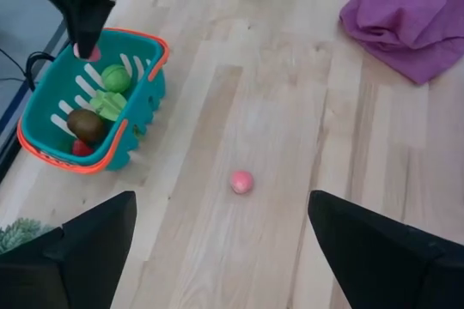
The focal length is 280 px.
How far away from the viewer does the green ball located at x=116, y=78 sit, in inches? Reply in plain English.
The estimated depth of the green ball located at x=116, y=78 from the camera is 18.6 in.
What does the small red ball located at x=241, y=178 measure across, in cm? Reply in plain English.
Measured across, the small red ball located at x=241, y=178 comes to 3.1 cm.
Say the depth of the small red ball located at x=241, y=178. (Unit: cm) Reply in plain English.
The small red ball located at x=241, y=178 appears at a camera distance of 38.3 cm.
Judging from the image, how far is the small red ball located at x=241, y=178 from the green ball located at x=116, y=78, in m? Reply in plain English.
A straight line from the small red ball located at x=241, y=178 to the green ball located at x=116, y=78 would be 0.273 m long.
